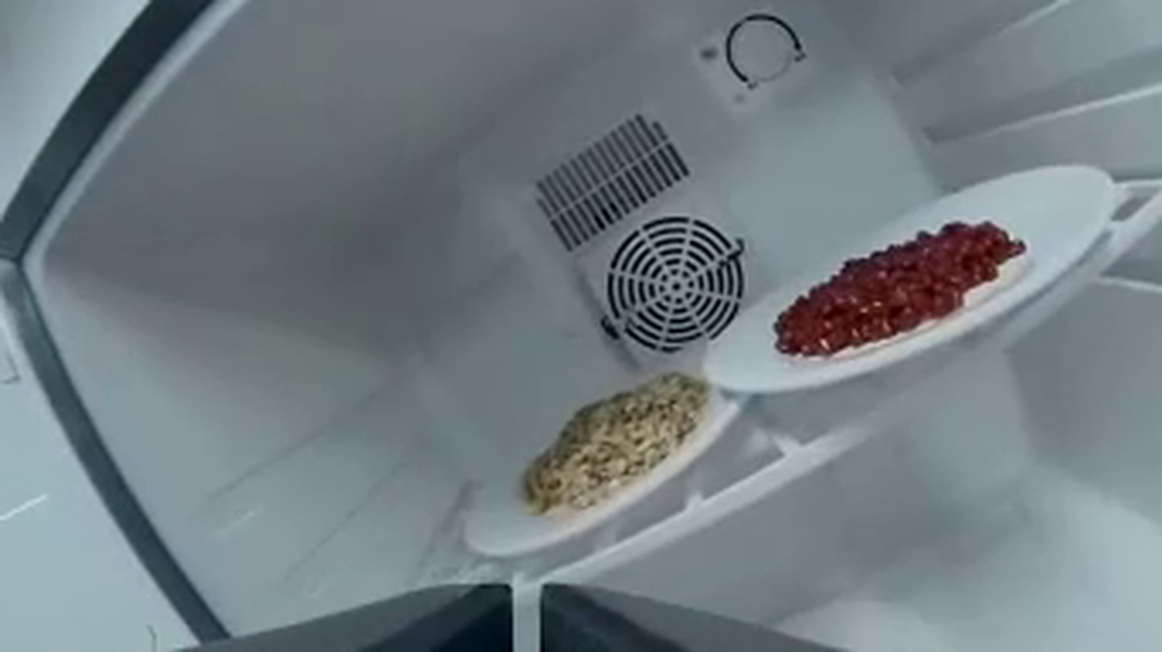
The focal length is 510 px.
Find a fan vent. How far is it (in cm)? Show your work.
Position in the image: (677, 286)
Edge pixels: (606, 285), (742, 285)
Size in pixels = 742 - 606 = 136 px
Real size ≈ 8.2 cm
Distance = focal length * real size / size in pixels = 510 * 8.2 / 136 = 30.8 cm
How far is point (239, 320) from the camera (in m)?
0.223
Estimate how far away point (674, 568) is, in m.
0.342
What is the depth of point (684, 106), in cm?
28.3
